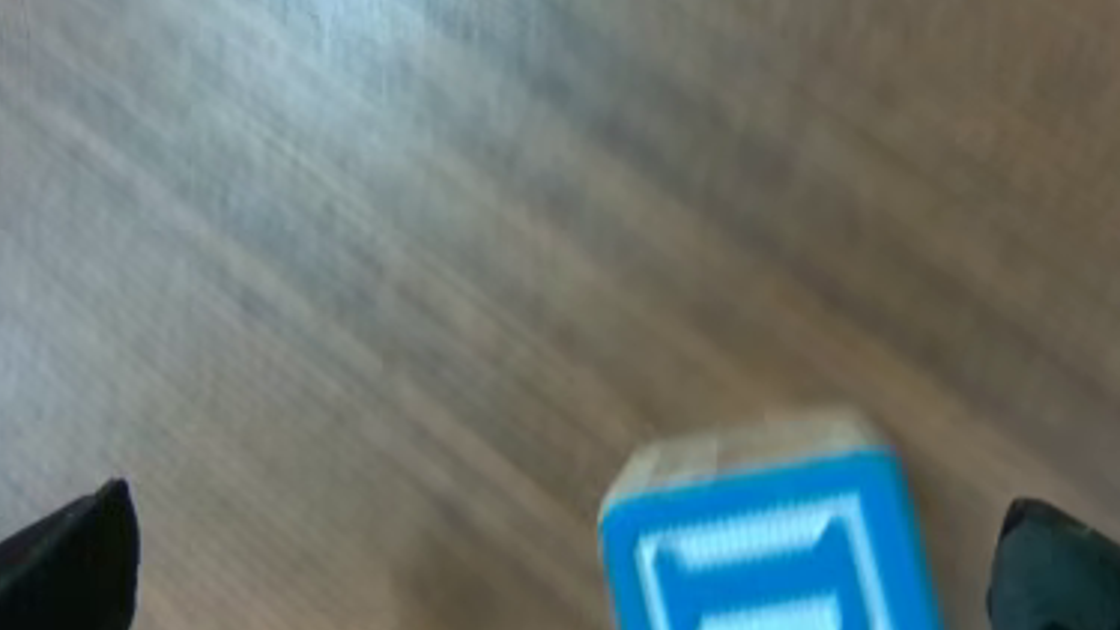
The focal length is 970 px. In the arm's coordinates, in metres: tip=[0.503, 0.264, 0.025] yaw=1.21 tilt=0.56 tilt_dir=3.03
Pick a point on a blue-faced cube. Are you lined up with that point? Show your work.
Blue-faced cube: at (775, 610)
Spot straight below the gripper: (599, 488)
Error right in the image ≈ 0.022 m
Error up in the image ≈ -0.011 m
Image right, in the arm's axes = (cos(yaw), sin(yaw)) = (cos(1.21), sin(1.21)) = (0.353, 0.936)
Image up, in the arm's axes = (-sin(yaw), cos(yaw)) = (-0.936, 0.353)
Move = error right * image right + error up * image up = 0.022 * (0.353, 0.936) + (-0.011) * (-0.936, 0.353) = (0.018, 0.017) m
Goal = tip + move = (0.503, 0.264) + (0.018, 0.017) = (0.521, 0.281) m
Length of the move = sqrt(0.018^2 + 0.017^2) = 0.025 m
Lined up (within 0.02 m)? 0.025 >= 0.02, so no
